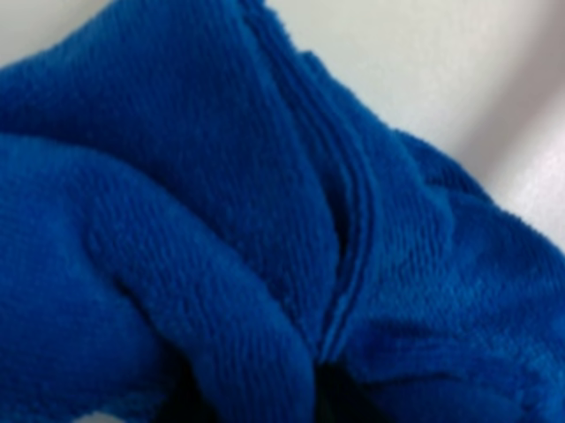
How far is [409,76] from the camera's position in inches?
4.88

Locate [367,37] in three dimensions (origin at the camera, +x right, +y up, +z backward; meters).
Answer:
(0.019, 0.038, -0.120)

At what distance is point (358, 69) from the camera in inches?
4.78

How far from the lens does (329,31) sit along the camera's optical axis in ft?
0.39

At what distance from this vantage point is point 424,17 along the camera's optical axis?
122 mm

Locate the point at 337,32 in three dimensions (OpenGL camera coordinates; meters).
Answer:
(0.012, 0.039, -0.119)

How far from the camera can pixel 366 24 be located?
0.12 meters

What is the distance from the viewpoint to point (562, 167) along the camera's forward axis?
136 millimetres

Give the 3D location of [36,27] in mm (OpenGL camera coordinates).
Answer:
(-47, 35, -105)

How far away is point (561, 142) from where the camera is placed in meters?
0.14

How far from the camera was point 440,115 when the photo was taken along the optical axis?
127 mm

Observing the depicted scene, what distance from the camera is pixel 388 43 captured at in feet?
0.40
